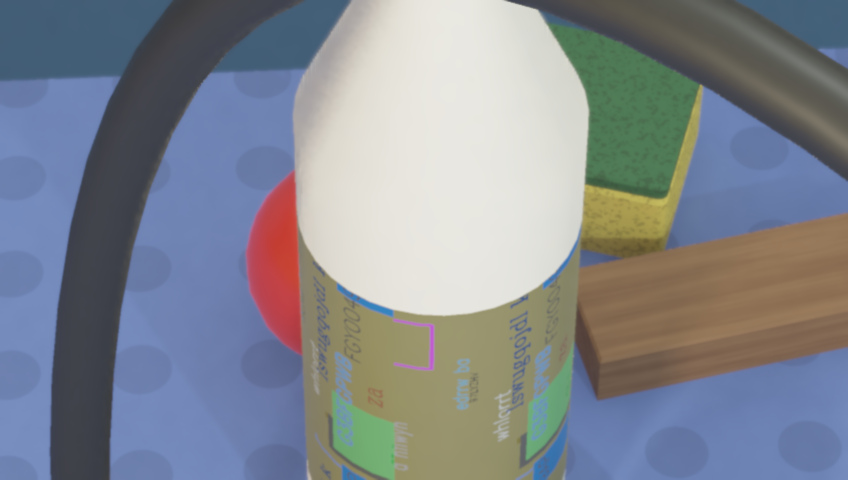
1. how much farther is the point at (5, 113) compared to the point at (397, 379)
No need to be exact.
approximately 22 centimeters
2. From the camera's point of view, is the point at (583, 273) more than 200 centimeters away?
no
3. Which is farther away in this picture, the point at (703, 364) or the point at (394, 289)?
the point at (703, 364)
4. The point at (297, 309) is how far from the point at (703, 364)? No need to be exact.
approximately 13 centimeters
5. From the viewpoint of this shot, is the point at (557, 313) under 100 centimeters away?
yes
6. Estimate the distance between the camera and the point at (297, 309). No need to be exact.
approximately 95 centimeters
